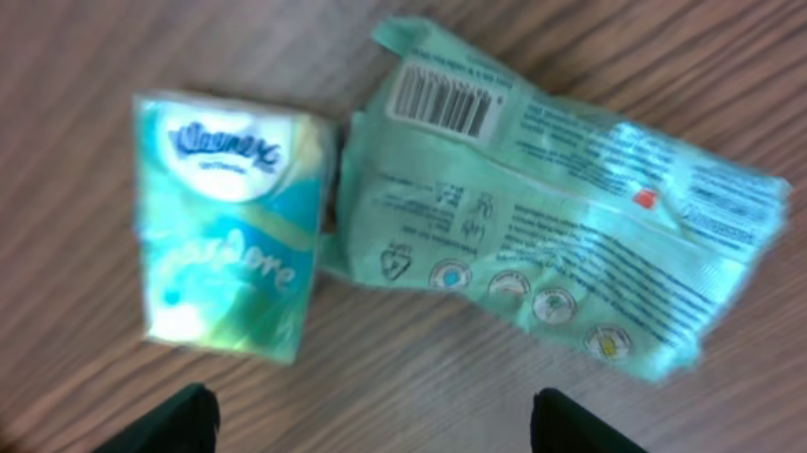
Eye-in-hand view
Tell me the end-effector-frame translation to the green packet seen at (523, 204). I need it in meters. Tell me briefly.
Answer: Shift 0.039 m right, 0.029 m up and 0.048 m forward.
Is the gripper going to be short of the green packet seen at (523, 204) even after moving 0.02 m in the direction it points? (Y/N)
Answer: Y
